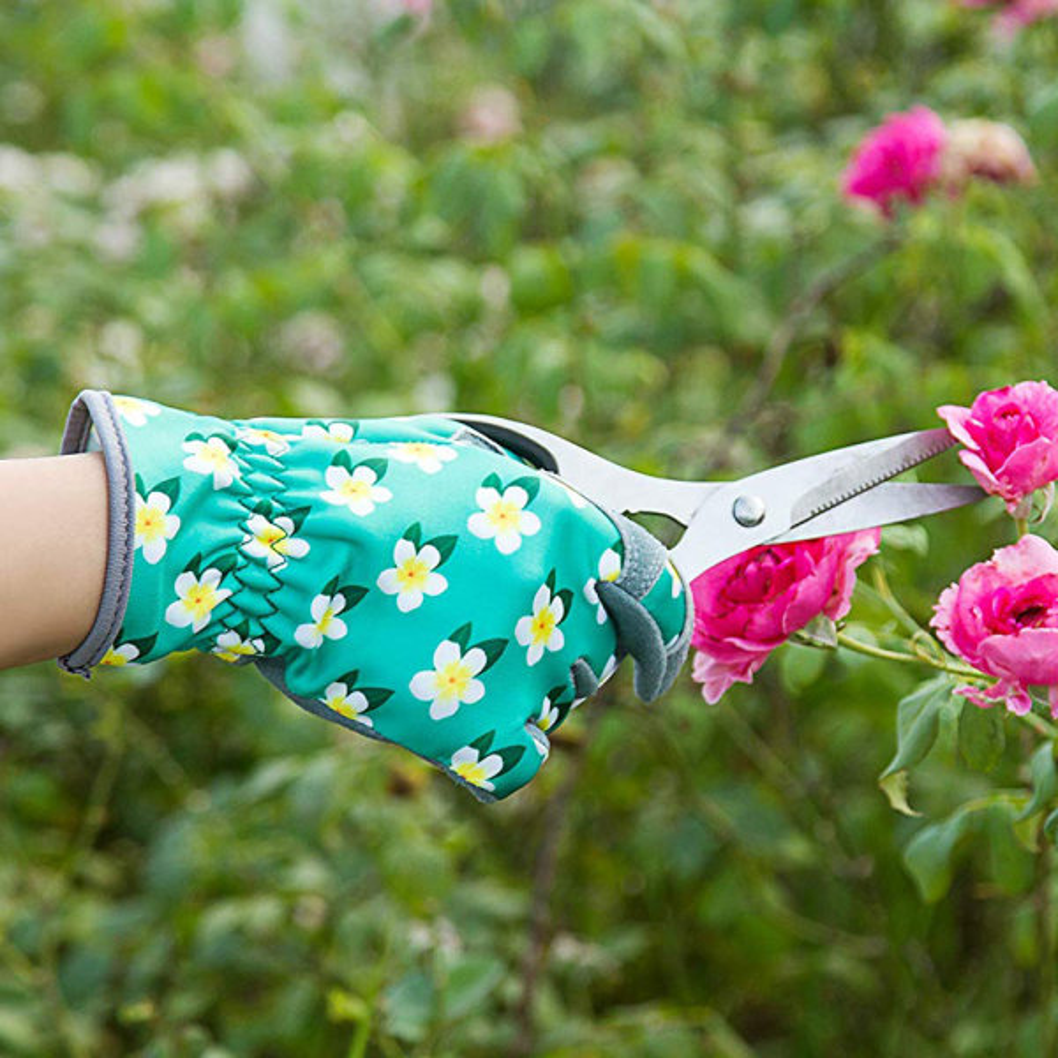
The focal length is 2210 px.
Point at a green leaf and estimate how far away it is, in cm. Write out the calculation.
Position in the image: (914, 737)
Edge pixels: (889, 803), (938, 676)
Apparent span = sqrt((938 - 889)^2 + (803 - 676)^2) = 136 px
Real span: about 4.1 cm
Distance = focal length * real span / apparent span = 2210 * 4.1 / 136 = 66.6 cm
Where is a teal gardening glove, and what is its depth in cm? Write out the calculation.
Position in the image: (378, 575)
Edge pixels: (66, 448), (685, 655)
Apparent span = sqrt((685 - 66)^2 + (655 - 448)^2) = 653 px
Real span: about 18.5 cm
Distance = focal length * real span / apparent span = 2210 * 18.5 / 653 = 62.6 cm
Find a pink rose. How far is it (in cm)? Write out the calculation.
Position in the image: (769, 602)
Edge pixels: (695, 656), (877, 529)
Apparent span = sqrt((877 - 695)^2 + (656 - 529)^2) = 222 px
Real span: about 6.4 cm
Distance = focal length * real span / apparent span = 2210 * 6.4 / 222 = 63.7 cm
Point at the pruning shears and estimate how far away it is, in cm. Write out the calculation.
Position in the image: (750, 498)
Edge pixels: (454, 418), (977, 498)
Apparent span = sqrt((977 - 454)^2 + (498 - 418)^2) = 529 px
Real span: about 15.7 cm
Distance = focal length * real span / apparent span = 2210 * 15.7 / 529 = 65.6 cm
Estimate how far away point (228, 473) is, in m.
0.624
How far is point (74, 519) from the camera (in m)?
0.604
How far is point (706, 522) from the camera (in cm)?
65.6
